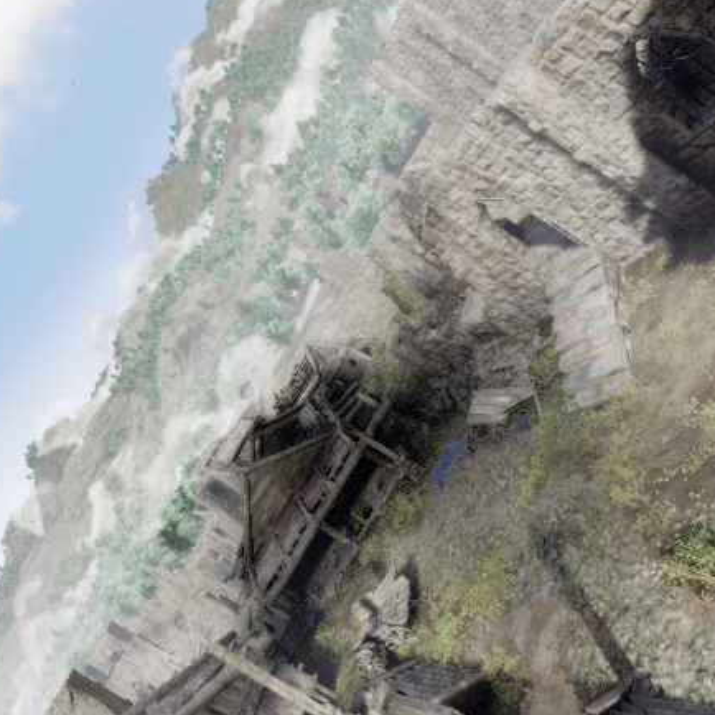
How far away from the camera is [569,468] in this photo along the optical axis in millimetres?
16471

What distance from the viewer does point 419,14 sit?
32.2 m

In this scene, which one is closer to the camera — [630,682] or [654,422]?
[630,682]

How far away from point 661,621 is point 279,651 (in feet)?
66.3

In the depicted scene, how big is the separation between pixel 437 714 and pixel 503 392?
1663 centimetres

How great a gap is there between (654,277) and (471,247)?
6259 millimetres

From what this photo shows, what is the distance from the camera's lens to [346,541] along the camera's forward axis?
89.8ft

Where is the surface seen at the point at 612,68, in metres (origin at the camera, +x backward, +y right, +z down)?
(-14.05, 6.92, -7.92)

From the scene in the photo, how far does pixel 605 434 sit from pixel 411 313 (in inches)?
941

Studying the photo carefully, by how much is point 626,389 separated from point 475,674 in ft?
28.9

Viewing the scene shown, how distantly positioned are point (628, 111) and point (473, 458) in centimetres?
1352

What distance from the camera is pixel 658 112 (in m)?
14.6

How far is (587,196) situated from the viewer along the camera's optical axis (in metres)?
17.4

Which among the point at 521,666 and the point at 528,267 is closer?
the point at 521,666

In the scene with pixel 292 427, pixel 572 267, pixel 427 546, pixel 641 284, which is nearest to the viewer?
pixel 641 284

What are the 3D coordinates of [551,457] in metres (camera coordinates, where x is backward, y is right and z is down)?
(-17.73, 6.09, 3.03)

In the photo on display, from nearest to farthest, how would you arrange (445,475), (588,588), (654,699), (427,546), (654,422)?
(654,699), (588,588), (654,422), (427,546), (445,475)

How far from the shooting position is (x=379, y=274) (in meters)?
76.9

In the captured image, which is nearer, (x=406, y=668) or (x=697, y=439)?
(x=697, y=439)

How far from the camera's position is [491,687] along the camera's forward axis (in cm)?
1485

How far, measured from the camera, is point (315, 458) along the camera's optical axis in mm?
29669

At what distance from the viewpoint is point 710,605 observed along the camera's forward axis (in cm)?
1088

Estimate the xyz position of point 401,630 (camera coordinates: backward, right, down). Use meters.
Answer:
(-19.22, 1.40, 9.07)
